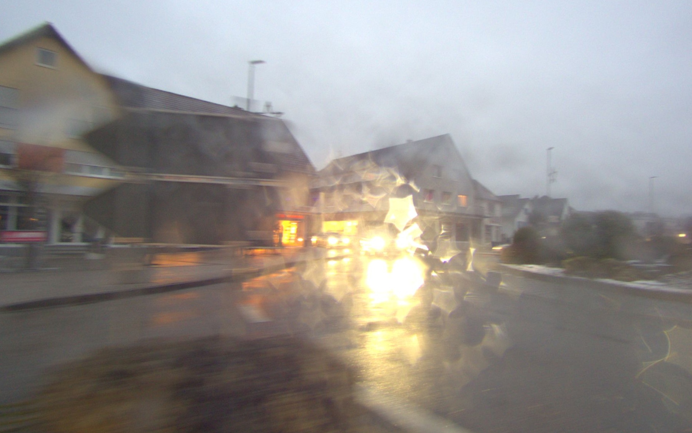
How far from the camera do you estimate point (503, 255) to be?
14.4m

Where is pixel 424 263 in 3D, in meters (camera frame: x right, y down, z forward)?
(2.96, 1.72, 14.12)

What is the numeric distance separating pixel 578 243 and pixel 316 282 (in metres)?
8.34

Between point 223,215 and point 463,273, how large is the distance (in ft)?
31.3

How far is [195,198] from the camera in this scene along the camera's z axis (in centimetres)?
273

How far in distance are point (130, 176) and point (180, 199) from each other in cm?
34

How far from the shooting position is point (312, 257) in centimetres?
1816

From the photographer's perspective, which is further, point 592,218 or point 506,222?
point 506,222

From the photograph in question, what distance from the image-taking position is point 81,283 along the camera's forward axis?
25.6 feet

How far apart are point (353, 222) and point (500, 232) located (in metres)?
25.9

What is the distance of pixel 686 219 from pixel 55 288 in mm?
17821

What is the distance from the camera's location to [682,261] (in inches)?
426

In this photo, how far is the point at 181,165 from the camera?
2.71 m

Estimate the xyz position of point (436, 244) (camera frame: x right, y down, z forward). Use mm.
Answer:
(10141, 2963, 42001)

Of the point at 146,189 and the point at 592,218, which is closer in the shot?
the point at 146,189

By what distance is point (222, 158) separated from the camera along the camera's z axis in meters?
2.75

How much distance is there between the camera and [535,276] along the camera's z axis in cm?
1048

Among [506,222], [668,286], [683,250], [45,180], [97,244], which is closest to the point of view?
[97,244]

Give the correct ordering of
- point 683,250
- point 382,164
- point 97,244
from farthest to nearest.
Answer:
point 382,164 > point 683,250 > point 97,244

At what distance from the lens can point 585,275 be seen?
9728mm

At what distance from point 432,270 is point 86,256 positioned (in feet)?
34.4

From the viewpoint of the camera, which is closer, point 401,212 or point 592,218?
point 592,218

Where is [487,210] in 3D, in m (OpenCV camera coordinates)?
(18.92, -0.77, 50.05)
